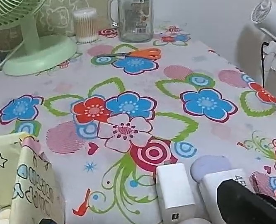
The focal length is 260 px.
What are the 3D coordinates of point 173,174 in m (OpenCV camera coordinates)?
(0.032, 0.055, 0.217)

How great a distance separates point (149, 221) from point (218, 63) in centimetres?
35.3

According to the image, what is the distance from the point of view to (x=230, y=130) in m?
0.317

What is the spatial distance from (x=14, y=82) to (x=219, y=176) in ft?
1.347

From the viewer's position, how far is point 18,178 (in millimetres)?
145

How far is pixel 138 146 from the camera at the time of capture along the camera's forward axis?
0.982 feet

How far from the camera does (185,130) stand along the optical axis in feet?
1.044

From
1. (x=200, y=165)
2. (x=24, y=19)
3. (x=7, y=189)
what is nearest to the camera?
(x=7, y=189)

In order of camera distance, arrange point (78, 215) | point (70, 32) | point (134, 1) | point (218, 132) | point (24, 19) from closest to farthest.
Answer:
point (78, 215)
point (218, 132)
point (24, 19)
point (134, 1)
point (70, 32)

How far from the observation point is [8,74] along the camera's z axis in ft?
1.593

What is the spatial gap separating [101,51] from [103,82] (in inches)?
5.16

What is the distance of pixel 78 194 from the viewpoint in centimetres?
24.7

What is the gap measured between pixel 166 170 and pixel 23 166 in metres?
0.123

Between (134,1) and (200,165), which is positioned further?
(134,1)

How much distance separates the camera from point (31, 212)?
13.9 centimetres

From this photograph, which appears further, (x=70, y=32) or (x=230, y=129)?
(x=70, y=32)

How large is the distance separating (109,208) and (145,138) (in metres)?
0.105

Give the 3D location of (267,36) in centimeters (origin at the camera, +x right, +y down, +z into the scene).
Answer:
(39.3, -24.9, 69.5)

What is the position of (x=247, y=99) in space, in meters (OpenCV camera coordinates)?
(0.170, -0.024, 0.373)

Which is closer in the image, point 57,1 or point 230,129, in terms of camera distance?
point 230,129

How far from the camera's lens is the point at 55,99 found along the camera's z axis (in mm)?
392

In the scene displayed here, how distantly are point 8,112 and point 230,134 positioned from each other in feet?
1.102

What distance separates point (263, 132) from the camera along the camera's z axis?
1.024ft
